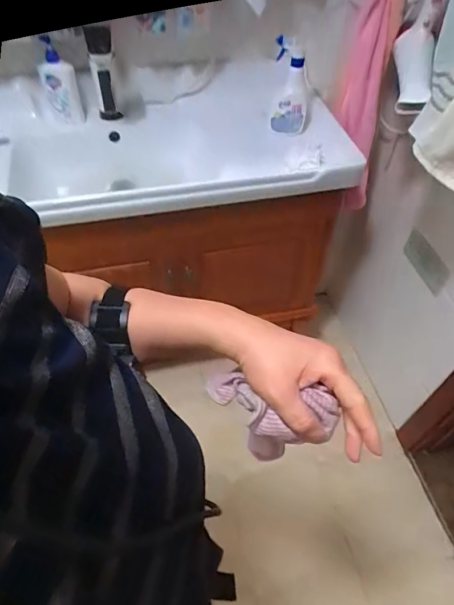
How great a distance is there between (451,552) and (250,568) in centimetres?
58.3

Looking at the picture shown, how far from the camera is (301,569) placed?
1.21 m

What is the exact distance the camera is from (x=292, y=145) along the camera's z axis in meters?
1.06

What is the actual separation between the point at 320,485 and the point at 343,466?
0.303 feet

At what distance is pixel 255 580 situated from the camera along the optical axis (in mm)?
1192

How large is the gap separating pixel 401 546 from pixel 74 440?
1342 millimetres

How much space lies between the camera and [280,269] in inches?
46.48

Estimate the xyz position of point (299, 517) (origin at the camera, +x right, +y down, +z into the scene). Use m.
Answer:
(0.221, 0.655, 1.296)

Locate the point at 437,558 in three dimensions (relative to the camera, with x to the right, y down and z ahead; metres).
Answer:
(0.599, 0.729, 1.214)

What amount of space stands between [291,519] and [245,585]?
0.733ft

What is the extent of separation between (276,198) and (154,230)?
294 millimetres

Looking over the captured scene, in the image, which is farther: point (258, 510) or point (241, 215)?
point (258, 510)

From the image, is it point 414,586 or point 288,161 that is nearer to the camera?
point 288,161

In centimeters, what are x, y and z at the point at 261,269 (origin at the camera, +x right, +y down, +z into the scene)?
(9.5, -9.0, 117.1)

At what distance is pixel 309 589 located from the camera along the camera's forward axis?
1.17 metres

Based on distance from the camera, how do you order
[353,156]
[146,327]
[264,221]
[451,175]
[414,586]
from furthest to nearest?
[414,586], [264,221], [353,156], [451,175], [146,327]

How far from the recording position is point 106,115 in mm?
1092

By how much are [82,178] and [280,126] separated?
54.0 cm

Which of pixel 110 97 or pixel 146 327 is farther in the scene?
pixel 110 97

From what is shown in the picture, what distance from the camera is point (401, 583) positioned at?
3.855 ft

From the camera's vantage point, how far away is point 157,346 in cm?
40.3

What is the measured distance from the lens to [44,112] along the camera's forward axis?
42.69 inches

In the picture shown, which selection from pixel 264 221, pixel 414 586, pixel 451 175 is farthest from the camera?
pixel 414 586
